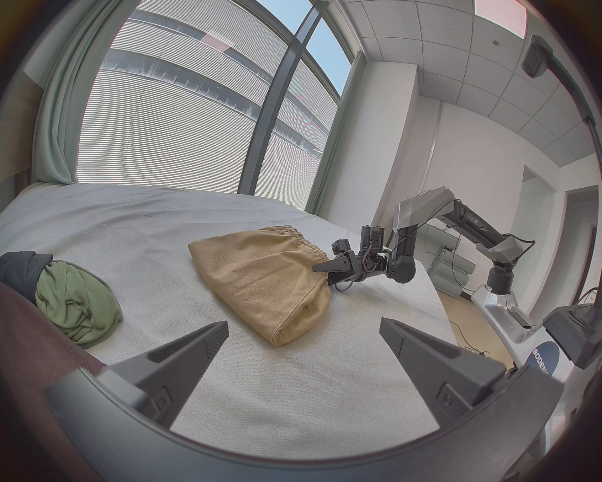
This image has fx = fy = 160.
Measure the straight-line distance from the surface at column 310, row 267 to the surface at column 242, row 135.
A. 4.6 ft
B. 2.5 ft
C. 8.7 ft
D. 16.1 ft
A
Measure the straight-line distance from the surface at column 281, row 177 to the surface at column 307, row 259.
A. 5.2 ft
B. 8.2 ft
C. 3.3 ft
A
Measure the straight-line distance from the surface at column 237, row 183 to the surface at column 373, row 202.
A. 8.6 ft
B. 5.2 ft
B
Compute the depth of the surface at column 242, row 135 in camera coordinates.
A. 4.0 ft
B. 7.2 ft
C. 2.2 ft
A
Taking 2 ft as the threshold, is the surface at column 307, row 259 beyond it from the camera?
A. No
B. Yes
A
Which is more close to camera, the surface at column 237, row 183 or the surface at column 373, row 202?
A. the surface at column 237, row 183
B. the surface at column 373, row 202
A
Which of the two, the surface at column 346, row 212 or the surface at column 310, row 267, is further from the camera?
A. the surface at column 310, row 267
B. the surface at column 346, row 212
B
